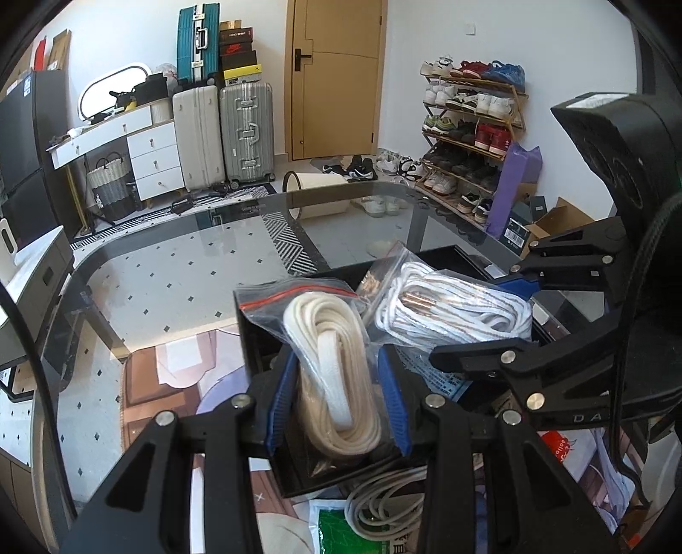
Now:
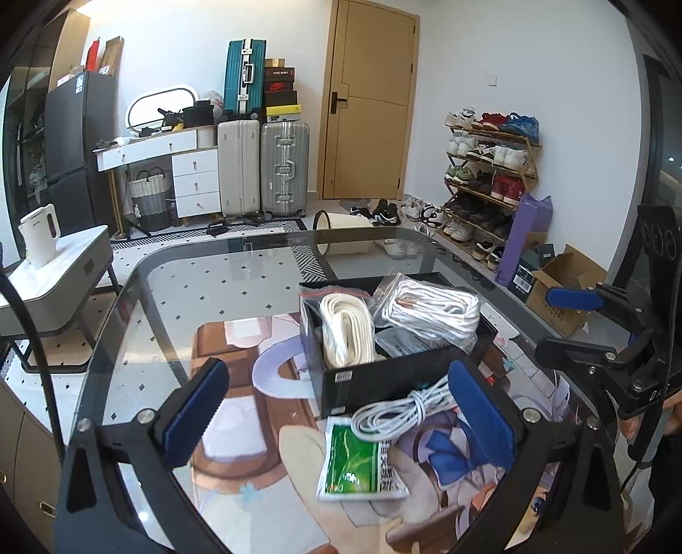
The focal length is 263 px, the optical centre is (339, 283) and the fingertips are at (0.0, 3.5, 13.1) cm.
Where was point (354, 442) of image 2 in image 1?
[353, 538]
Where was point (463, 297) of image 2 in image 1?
[511, 301]
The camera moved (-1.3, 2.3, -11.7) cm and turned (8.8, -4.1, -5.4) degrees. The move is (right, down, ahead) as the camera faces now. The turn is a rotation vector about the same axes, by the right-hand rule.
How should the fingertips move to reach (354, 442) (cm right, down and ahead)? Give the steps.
Same point in image 1: (353, 538)
Lens distortion: too large to triangulate
Estimated depth: about 18.5 cm
Right of the camera: about 1.2 cm
Down from the camera: about 12.9 cm
From the fingertips = (right, down, depth) - fingertips = (1.2, 12.9, 18.5) - (0.0, 3.5, 13.1) = (1.2, 9.4, 5.4) cm
Between the fingers? no
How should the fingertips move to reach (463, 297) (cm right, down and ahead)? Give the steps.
Same point in image 1: (511, 301)
Lens distortion: too large to triangulate
Estimated depth: about 23.0 cm
Right of the camera: about 11.8 cm
Down from the camera: about 1.3 cm
From the fingertips = (right, down, depth) - fingertips = (11.8, 1.3, 23.0) - (0.0, 3.5, 13.1) = (11.8, -2.2, 9.9) cm
Between the fingers? no
